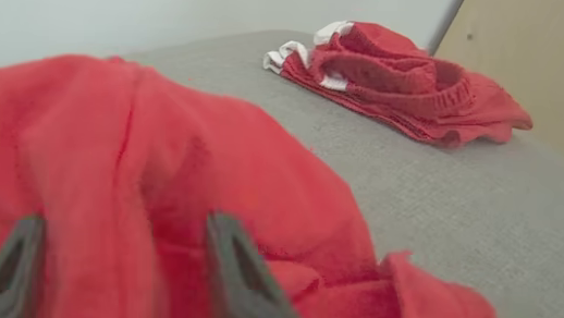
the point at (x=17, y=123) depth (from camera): 12.1 cm
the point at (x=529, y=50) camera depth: 124.5 cm
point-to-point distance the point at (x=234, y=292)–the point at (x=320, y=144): 27.0 cm
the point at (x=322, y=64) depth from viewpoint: 43.0 cm
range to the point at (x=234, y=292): 9.0 cm
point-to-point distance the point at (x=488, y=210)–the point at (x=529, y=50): 97.8 cm
